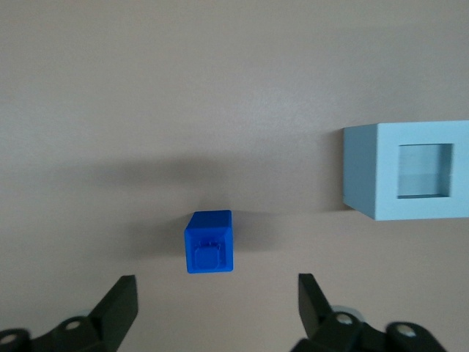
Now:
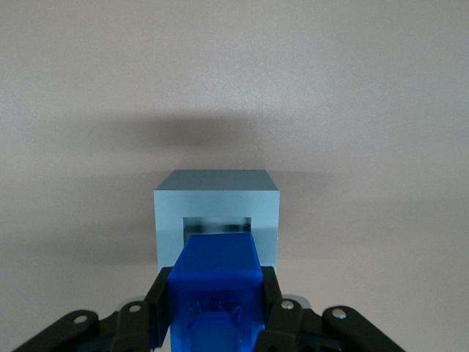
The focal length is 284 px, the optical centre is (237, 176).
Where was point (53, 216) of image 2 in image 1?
[241, 173]
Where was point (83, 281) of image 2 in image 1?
[262, 232]
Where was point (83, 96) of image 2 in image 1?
[273, 70]
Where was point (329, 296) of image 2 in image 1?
out of view
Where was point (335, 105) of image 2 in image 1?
out of view
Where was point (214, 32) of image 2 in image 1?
[379, 16]
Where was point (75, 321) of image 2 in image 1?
on the gripper
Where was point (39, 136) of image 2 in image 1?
[234, 104]
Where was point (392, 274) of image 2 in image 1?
out of view
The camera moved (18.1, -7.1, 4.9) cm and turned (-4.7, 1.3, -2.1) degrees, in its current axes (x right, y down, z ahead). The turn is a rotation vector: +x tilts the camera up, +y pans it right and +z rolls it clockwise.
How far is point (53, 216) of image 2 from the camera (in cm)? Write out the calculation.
Same point in image 1: (241, 173)
Lens distortion: small
Without the rotation = (241, 173) rotated by (4.7, -1.3, 2.1) degrees = (235, 150)
Shift in x = 235 - 53 = 182 px
Pixels from centre = 235 - 237 = -2 px
Depth = (focal length × move right - pixels from centre × move ahead) / shift = (284 × 18.1 - (-2) × 4.9) / 182 = (5140.4 - (-9.8)) / 182 = 5150.2 / 182 = 28.3 cm
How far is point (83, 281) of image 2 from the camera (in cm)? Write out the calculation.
Same point in image 1: (262, 232)
Lens distortion: small
Without the rotation = (262, 232) rotated by (4.7, -1.3, 2.1) degrees = (254, 209)
Shift in x = 254 - 83 = 171 px
Pixels from centre = 254 - 237 = 17 px
Depth = (focal length × move right - pixels from centre × move ahead) / shift = (284 × 18.1 - 17 × 4.9) / 171 = (5140.4 - 83.3) / 171 = 5057.1 / 171 = 29.6 cm
